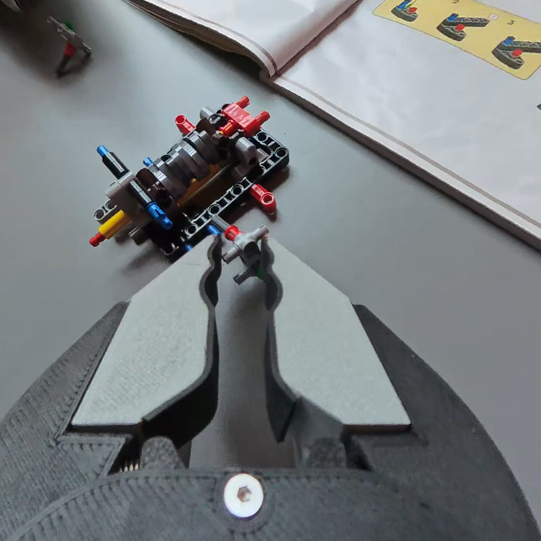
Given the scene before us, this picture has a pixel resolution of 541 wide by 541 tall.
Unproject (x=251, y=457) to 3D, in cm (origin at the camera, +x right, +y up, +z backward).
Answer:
(-0.9, -7.9, -13.8)

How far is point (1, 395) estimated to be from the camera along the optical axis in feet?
0.506

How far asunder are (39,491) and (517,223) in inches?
7.63

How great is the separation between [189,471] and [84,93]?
0.266m

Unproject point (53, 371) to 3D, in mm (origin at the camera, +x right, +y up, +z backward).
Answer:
(-50, -23, -70)

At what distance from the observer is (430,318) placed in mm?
153

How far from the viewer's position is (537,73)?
0.189m

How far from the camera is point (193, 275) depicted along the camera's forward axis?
105 mm

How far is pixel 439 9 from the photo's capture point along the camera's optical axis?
0.211 m

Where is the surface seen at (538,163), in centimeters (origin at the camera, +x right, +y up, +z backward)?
(12.7, 5.1, -17.0)

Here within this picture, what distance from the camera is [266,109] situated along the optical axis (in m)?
0.205

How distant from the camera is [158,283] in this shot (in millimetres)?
100

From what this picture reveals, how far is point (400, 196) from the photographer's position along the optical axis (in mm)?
176

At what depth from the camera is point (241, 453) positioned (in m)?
0.139

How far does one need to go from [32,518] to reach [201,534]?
1.07 inches
